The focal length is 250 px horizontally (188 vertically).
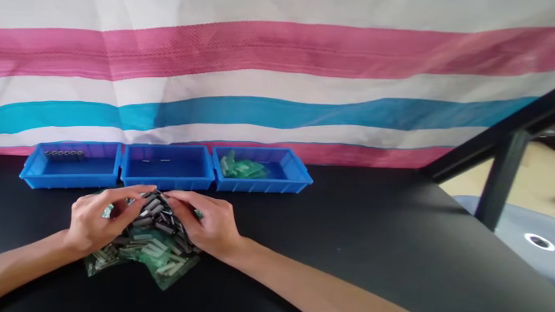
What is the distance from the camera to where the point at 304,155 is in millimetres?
573

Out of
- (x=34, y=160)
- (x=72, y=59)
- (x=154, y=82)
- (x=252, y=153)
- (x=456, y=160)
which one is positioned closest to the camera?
(x=72, y=59)

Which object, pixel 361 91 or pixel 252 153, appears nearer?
pixel 361 91

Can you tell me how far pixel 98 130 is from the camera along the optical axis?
0.367m

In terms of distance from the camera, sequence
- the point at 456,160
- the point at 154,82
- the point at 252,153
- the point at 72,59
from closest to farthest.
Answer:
the point at 72,59 < the point at 154,82 < the point at 252,153 < the point at 456,160

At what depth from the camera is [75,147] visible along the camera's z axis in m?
0.348

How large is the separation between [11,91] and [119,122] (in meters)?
0.150

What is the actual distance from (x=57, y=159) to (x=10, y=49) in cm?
26.6

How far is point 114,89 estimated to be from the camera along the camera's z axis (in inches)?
9.60

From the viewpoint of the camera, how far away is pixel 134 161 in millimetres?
417

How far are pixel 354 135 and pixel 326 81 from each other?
0.192 meters

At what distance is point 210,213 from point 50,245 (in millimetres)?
200

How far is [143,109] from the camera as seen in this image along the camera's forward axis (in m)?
0.308

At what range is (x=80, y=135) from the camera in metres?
0.352

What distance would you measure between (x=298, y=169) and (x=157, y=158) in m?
0.243

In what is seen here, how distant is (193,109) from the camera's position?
1.174 feet

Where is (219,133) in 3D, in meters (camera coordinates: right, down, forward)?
(-0.094, -0.051, 0.449)

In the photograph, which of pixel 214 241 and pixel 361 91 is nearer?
pixel 214 241

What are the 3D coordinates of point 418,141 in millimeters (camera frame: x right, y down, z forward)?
(226, -40, 590)

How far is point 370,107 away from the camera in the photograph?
0.460m

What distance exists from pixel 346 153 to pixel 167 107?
1.229 feet

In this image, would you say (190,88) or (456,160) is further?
(456,160)

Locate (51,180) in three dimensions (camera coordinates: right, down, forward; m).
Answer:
(-0.330, 0.062, 0.300)
